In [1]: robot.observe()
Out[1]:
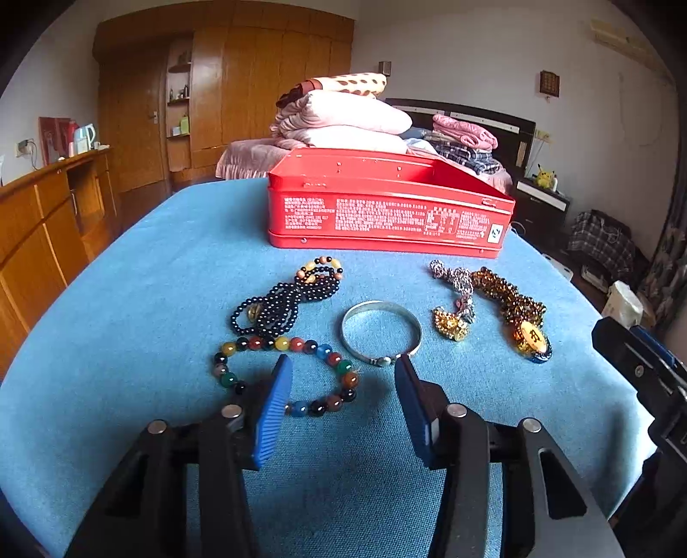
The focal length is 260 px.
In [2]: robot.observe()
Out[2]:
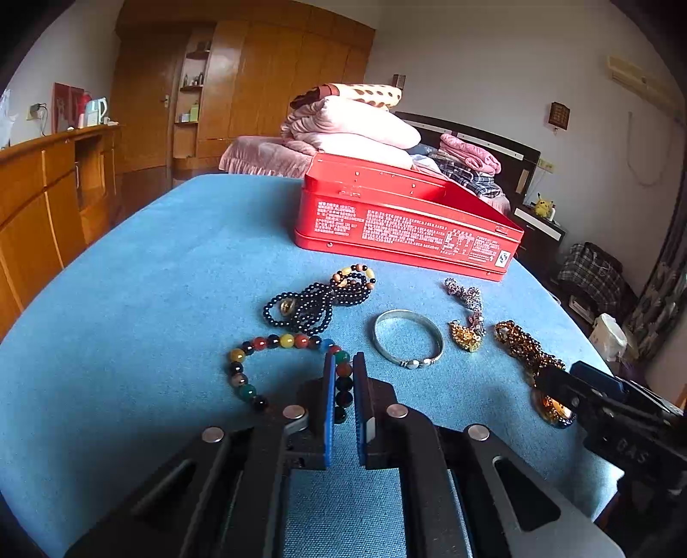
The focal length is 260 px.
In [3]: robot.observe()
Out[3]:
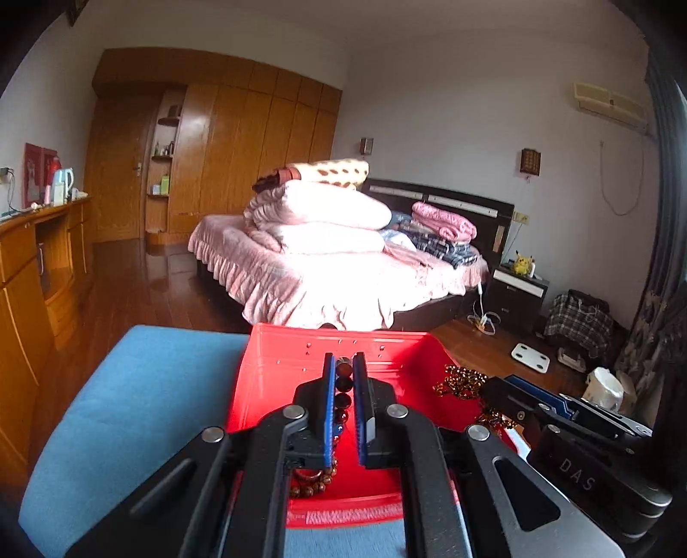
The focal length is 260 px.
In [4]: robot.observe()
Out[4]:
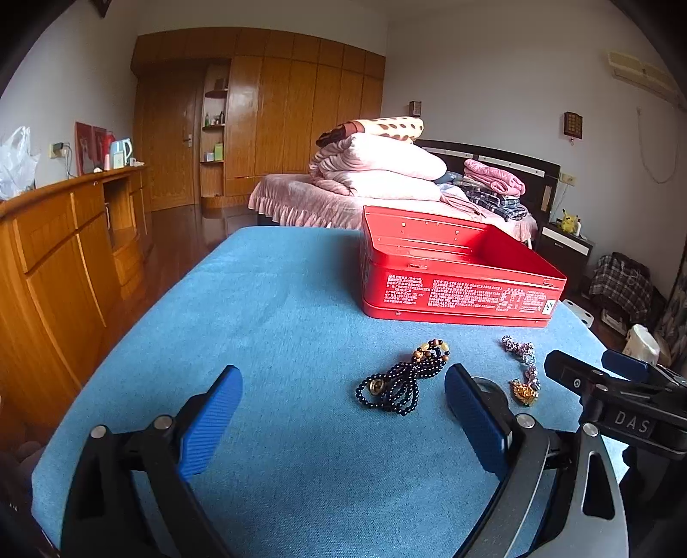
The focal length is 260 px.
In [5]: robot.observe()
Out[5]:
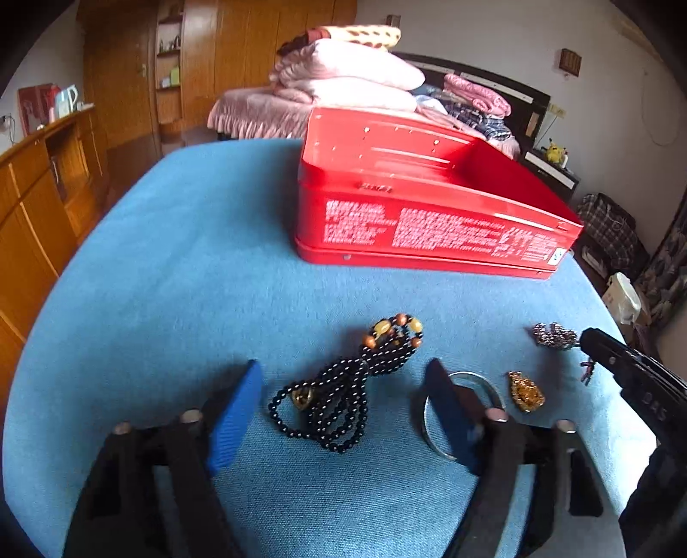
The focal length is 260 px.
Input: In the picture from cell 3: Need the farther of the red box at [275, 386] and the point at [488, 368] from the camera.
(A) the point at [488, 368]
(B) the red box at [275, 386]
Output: A
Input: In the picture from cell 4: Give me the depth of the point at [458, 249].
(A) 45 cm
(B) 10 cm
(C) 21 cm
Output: A
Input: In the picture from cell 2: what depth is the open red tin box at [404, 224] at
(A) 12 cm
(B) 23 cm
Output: B
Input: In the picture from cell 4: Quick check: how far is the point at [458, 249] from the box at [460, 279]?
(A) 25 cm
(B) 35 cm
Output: A
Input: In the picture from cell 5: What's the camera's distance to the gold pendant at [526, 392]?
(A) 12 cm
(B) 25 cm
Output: A
